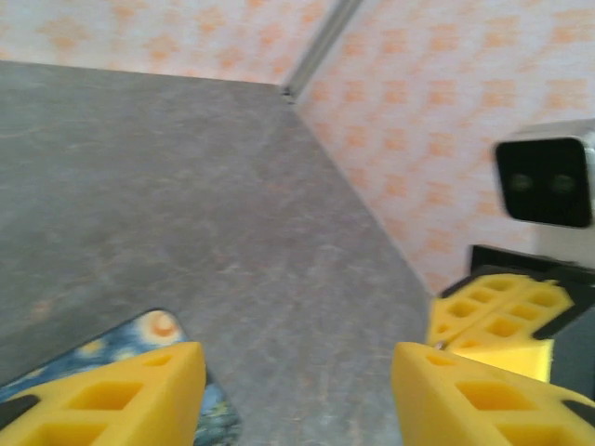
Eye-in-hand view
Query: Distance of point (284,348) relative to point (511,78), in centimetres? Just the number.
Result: 55.4
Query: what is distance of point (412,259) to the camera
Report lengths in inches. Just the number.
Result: 30.4
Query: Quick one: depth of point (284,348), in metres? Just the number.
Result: 0.441
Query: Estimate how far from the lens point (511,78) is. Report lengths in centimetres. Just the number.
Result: 59.0
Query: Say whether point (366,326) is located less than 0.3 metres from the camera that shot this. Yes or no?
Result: No.
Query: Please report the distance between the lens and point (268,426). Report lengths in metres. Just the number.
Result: 0.377
